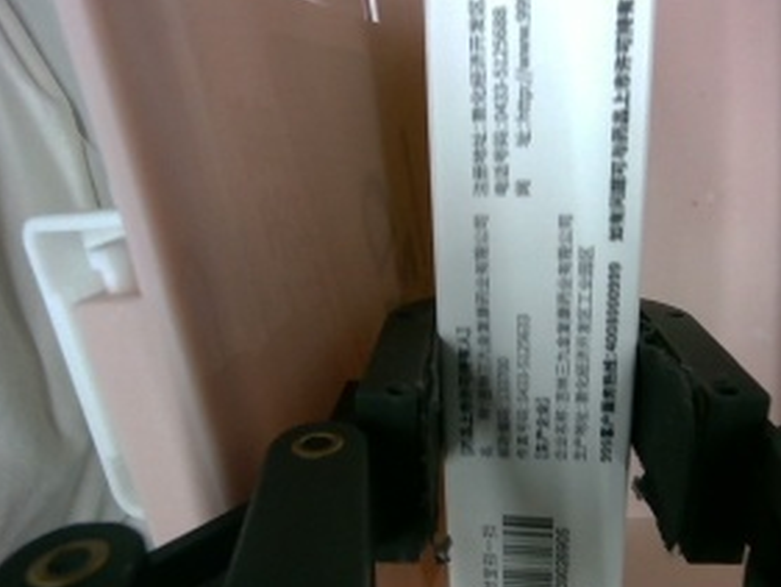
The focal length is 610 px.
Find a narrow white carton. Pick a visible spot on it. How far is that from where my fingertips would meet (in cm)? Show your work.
Where the fingertips would meet: at (527, 343), depth ≈ 11.2 cm
Narrow white carton: at (540, 40), depth ≈ 7.1 cm
Ahead = object depth - fingertip depth = 7.1 - 11.2 = -4.1 cm
Right of the fingertips ≈ -0.2 cm
Down from the fingertips ≈ -3.8 cm
Straight-line distance = sqrt(ahead^2 + right^2 + down^2) = sqrt((-4.1)^2 + (-0.2)^2 + (-3.8)^2) = 5.6 cm
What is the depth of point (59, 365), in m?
0.200
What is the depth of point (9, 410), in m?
0.185
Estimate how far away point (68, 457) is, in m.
0.209
